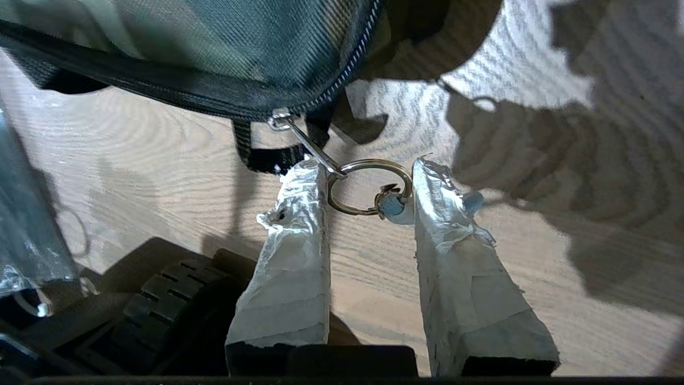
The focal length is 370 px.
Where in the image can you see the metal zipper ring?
(371,187)

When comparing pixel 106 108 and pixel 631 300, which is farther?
pixel 106 108

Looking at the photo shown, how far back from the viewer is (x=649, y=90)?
0.215 metres

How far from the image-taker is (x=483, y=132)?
261mm

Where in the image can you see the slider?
[280,121]

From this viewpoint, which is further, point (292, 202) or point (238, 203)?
point (238, 203)

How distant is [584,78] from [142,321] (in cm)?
39.7

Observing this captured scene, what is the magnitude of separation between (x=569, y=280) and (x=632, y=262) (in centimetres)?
4.2

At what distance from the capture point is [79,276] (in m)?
0.608

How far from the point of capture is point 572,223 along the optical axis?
262 mm

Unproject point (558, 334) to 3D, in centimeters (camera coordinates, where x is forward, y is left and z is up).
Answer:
(30.2, -17.9, -11.7)

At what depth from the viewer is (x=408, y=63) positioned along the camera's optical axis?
0.860 ft

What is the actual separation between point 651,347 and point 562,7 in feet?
0.839

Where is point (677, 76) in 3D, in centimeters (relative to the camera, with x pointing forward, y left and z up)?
(20.8, -19.1, 6.6)

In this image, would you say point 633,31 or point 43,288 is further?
point 43,288

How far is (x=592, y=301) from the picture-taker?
0.917 ft

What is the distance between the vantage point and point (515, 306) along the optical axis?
0.258 ft

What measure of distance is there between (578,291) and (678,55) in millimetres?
170

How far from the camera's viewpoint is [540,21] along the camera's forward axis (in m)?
0.223
